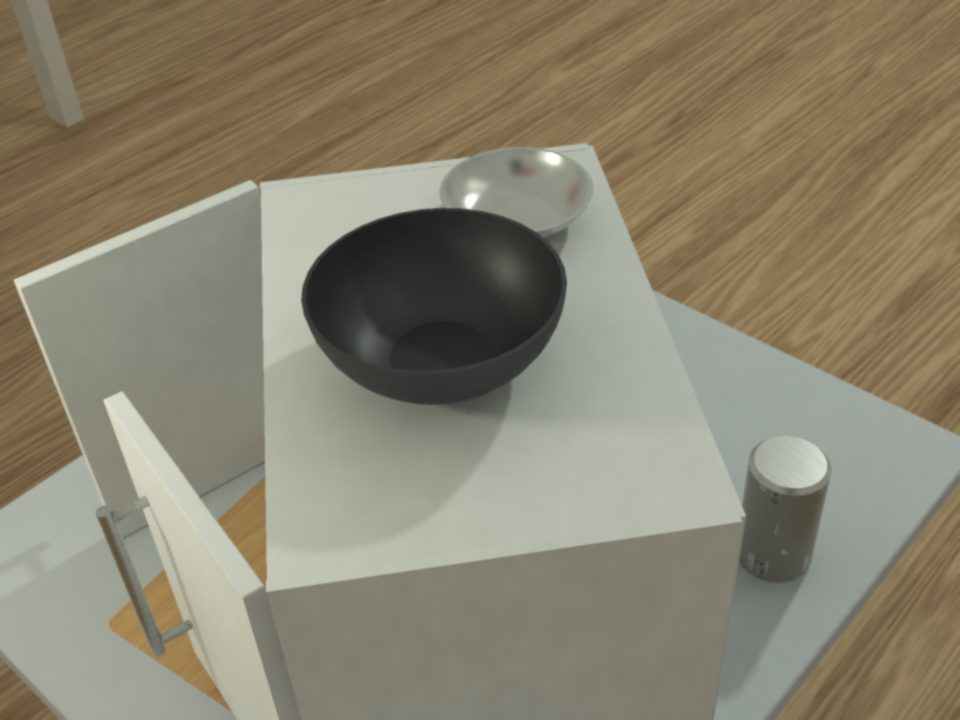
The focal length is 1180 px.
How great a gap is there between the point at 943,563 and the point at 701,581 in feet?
3.92

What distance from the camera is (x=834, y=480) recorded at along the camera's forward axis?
3.629 ft

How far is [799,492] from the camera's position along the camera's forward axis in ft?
3.09

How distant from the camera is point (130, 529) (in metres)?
1.09

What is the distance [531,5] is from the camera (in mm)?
3218

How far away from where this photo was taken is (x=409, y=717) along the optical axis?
30.50 inches

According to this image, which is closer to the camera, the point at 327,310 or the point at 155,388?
the point at 327,310

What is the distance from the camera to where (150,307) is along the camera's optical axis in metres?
0.97

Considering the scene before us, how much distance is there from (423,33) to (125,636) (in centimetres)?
239.0

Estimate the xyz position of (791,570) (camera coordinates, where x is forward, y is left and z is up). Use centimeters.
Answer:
(100.7, -26.6, -18.0)

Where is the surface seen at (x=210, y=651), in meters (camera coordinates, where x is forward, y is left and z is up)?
(0.899, 0.206, -0.223)

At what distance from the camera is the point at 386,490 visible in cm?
72.1

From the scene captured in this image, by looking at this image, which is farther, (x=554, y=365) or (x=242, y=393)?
(x=242, y=393)

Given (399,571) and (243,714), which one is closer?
(399,571)

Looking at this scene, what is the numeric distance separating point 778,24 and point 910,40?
1.084 ft

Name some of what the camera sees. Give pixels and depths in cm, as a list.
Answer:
- bowl (435, 303): 84.0 cm

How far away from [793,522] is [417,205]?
15.78 inches

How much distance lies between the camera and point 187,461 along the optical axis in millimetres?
1092
